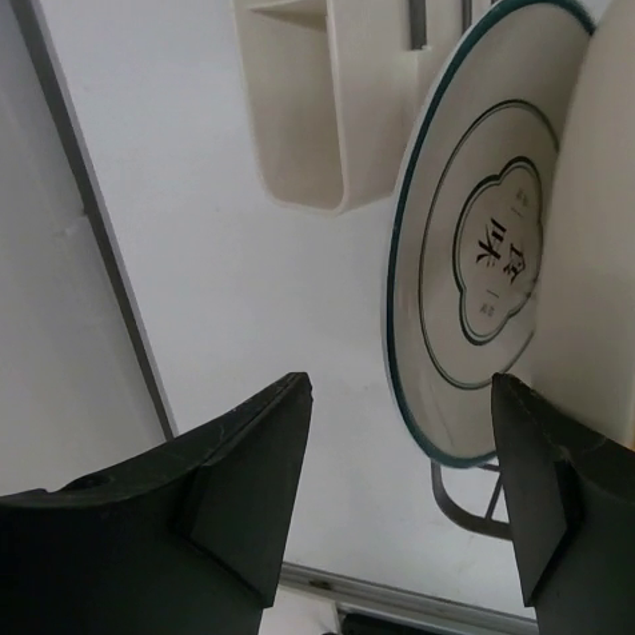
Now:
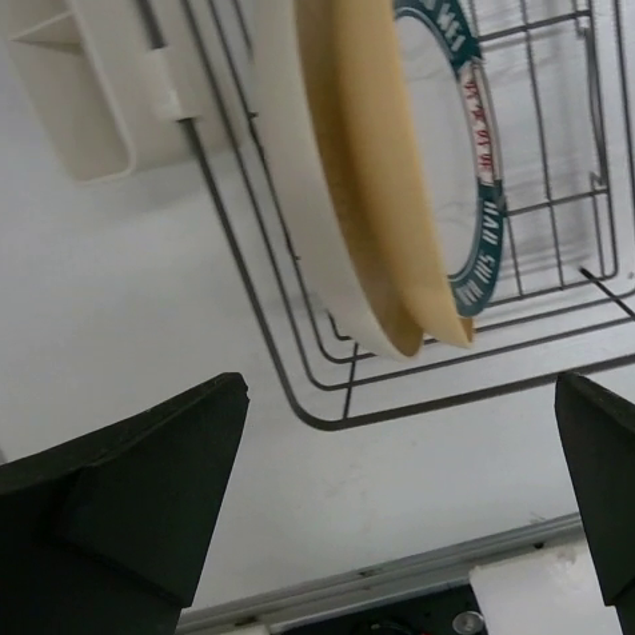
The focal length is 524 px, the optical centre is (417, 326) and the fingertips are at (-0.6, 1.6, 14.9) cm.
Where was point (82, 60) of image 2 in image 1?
[321, 38]
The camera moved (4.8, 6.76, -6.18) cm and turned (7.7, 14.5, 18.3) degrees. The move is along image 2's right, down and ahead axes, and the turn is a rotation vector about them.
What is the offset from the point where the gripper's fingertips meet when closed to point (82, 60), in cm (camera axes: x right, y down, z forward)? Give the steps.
Same point in image 1: (321, 38)
Lens distortion: small
With the camera's turn undone = (321, 38) rotated by (-7.7, -14.5, -18.3) degrees = (105, 166)
Parallax in y = 166 − 60 = 106 px
Pixels from centre = 166 − 326 = -160 px
Depth = (focal length × move down − pixels from centre × move ahead) / parallax = (524 × 6.76 − (-160) × (-6.18)) / 106 = (3542.24 − 988.8) / 106 = 2553.44 / 106 = 24.1 cm
Right of the camera ≈ -15.7 cm
Down from the camera ≈ -12.4 cm
Offset = (right, down, depth) − fingertips = (-15.7, -12.4, 24.1) − (-0.6, 1.6, 14.9) = (-15.1, -14.0, 9.2) cm
Between the fingers? no
